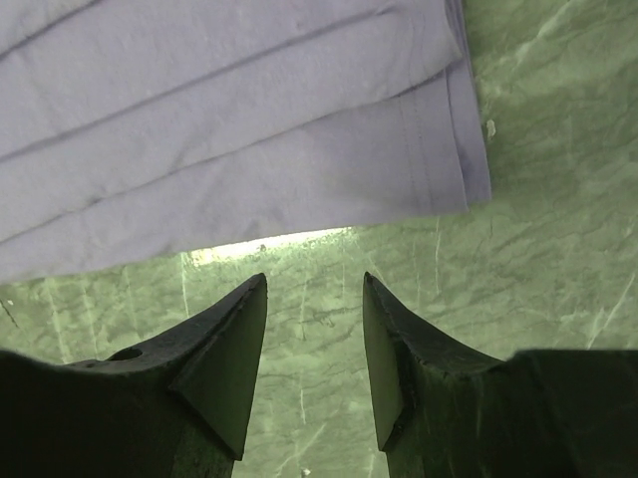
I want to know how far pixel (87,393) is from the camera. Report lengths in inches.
~1.8 inches
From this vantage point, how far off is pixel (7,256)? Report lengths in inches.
~9.9 inches
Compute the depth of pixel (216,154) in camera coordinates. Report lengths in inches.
~7.9 inches
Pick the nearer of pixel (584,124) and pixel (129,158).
pixel (584,124)
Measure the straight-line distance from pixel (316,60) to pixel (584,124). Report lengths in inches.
~4.7 inches
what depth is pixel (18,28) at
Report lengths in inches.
~7.5 inches
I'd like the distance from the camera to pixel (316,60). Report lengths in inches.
~6.8 inches
